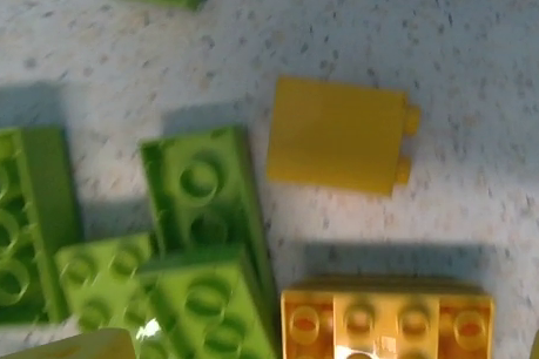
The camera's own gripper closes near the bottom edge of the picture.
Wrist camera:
[request] does the orange studded brick at (388,338) fall within 10 cm of gripper tips
[reply] Yes
